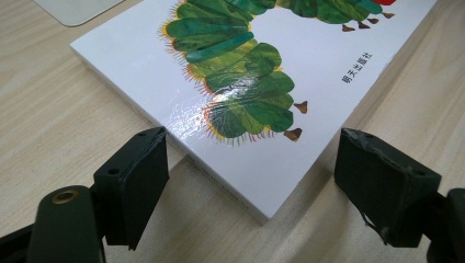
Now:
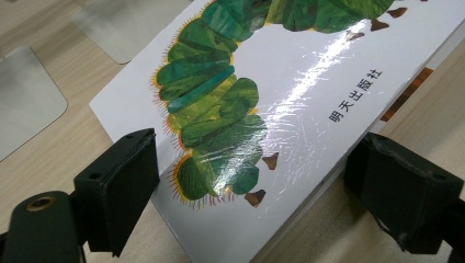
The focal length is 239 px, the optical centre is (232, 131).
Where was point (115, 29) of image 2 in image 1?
out of view
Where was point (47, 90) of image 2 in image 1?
out of view
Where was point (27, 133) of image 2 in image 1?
out of view
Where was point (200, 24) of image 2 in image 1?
out of view
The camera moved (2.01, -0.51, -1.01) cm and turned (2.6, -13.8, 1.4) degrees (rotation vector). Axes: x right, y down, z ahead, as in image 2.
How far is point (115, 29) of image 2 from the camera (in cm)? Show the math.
Match in image 1: out of view, so can't triangulate
Depth ≈ 21.6 cm
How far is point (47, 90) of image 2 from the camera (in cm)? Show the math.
Match in image 1: out of view, so can't triangulate
Depth ≈ 19.0 cm
